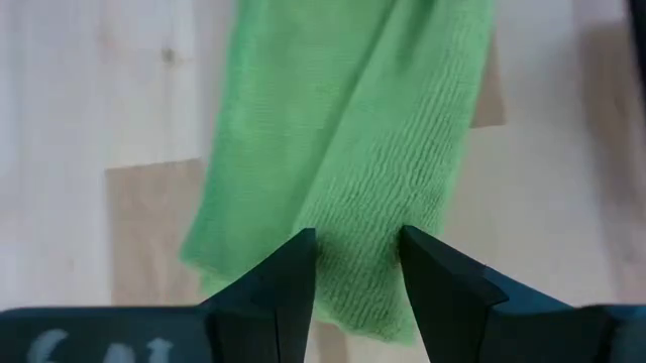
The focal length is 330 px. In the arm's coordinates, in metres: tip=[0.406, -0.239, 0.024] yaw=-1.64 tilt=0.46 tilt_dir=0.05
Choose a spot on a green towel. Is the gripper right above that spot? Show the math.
Green towel: pixel (355, 71)
Where the gripper would land: (356, 241)
Error right in the image ≈ 0.001 m
Error up in the image ≈ 0.067 m
Image right, in the arm's axes = (cos(yaw), sin(yaw)) = (cos(-1.64), sin(-1.64)) = (-0.069, -0.998)
Image up, in the arm's axes = (-sin(yaw), cos(yaw)) = (0.998, -0.069)
Move = error right * image right + error up * image up = 0.001 * (-0.069, -0.998) + 0.067 * (0.998, -0.069) = (0.067, -0.006) m
Target = tip + move = (0.406, -0.239) + (0.067, -0.006) = (0.473, -0.245) m
Length of the move = sqrt(0.067^2 + (-0.006)^2) = 0.067 m
Lined up (within 0.02 m)? 0.067 >= 0.02, so no
